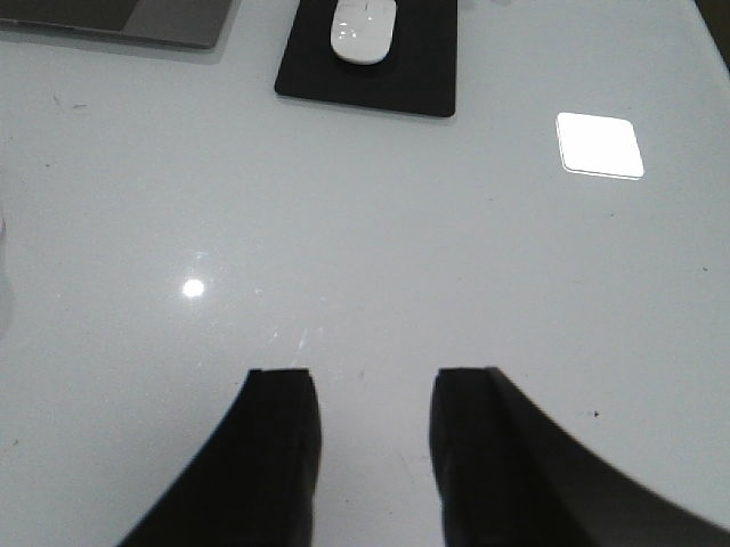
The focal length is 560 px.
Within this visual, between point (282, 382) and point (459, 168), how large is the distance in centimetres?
39.0

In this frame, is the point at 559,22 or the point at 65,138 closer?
the point at 65,138

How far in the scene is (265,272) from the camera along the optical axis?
15.55 inches

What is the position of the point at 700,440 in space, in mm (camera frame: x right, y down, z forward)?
(211, 112, 352)

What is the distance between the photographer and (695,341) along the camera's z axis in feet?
1.287

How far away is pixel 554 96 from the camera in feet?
1.747

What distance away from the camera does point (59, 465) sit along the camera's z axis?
0.314m

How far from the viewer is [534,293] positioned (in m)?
0.403

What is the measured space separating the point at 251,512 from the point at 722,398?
0.392 m

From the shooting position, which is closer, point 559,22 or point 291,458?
point 291,458

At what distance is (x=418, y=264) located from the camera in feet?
1.343

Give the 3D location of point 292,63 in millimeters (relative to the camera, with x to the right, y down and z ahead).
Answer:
(-64, -184, 525)

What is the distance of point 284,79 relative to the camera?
1.676 ft

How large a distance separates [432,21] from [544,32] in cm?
11.8

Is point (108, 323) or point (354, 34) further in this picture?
point (354, 34)

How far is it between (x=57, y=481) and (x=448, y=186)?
33.3cm

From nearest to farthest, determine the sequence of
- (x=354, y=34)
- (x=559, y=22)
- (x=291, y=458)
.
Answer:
(x=291, y=458)
(x=354, y=34)
(x=559, y=22)

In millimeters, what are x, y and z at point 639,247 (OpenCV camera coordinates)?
(214, -10, 435)

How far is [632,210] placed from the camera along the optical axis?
457 millimetres

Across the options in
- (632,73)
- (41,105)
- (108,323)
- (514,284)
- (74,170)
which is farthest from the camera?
(632,73)

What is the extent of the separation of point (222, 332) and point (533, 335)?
0.683 ft

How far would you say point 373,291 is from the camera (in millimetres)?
394

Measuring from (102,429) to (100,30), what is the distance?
0.374 metres
